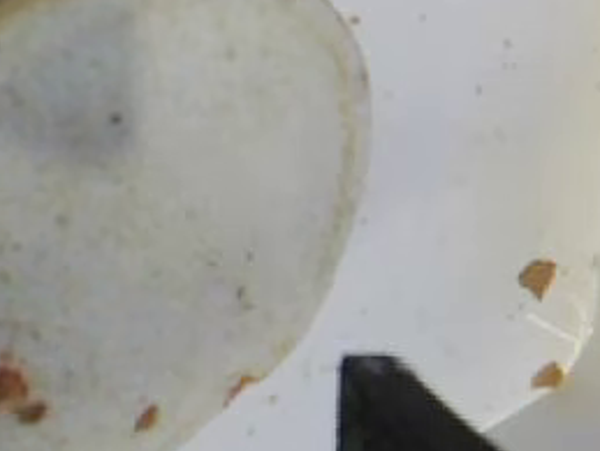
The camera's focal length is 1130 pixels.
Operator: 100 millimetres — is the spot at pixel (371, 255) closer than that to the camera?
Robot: No
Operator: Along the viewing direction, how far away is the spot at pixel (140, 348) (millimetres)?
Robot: Approximately 183 millimetres.
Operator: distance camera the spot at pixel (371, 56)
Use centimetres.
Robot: That's 20.5 centimetres.
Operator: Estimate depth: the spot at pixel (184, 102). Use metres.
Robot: It's about 0.168 metres away.
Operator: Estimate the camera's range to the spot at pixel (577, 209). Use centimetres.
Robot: 26.9 centimetres from the camera.
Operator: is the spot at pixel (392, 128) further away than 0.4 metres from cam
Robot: No
